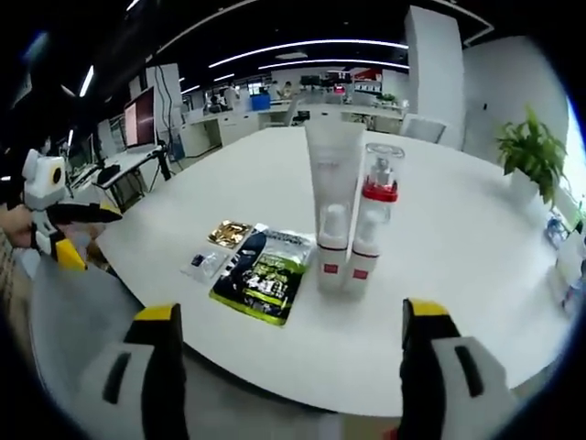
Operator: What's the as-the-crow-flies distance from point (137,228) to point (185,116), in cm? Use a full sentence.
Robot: The Euclidean distance from point (137,228) to point (185,116) measures 370.9 cm.
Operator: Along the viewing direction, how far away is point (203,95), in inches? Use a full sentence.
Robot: Point (203,95) is at a depth of 177.4 in.
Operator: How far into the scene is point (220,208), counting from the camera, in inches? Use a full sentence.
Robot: Looking through the camera, point (220,208) is about 16.1 in away.
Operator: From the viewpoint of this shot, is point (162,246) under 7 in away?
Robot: Nope.
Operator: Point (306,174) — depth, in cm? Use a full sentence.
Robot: Measured from the camera, point (306,174) is 51.1 cm away.
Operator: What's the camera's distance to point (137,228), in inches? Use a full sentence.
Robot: Along the camera's viewing axis, point (137,228) is 14.9 in out.
